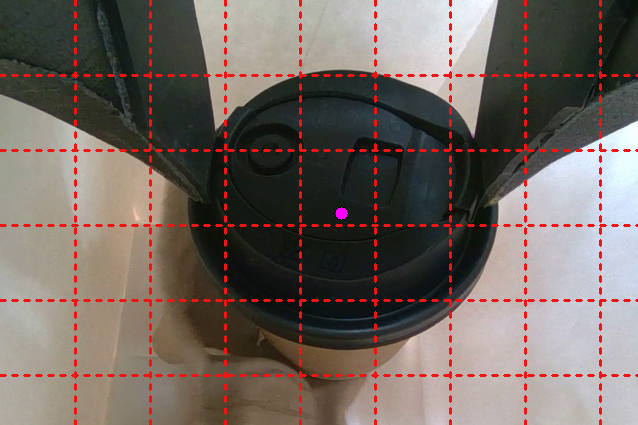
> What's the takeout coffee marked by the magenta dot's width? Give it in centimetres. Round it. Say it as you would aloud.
eight centimetres
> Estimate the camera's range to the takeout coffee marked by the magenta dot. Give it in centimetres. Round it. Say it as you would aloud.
thirteen centimetres
